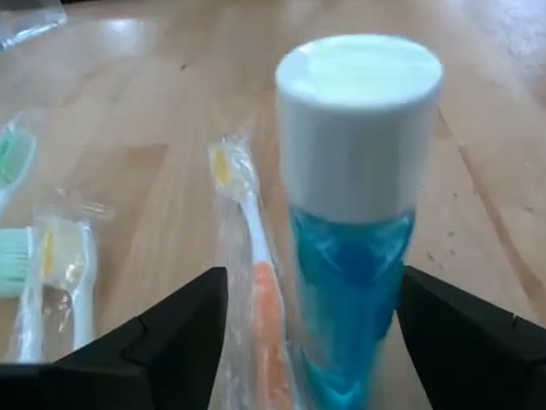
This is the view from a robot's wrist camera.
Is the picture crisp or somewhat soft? Somewhat soft and blurry
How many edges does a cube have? 12 edges
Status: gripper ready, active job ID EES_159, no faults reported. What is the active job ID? EES_159
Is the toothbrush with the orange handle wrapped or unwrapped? It is still wrapped in clear plastic.
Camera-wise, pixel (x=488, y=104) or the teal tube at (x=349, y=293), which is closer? the teal tube at (x=349, y=293)
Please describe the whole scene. A bottle of blue liquid with a white cap is between two black gripper fingers above a wooden surface. Several toothbrushes, at least some in clear plastic wrappers, lie to the left of it. A piece of clear plastic is also visible in the top left corner.
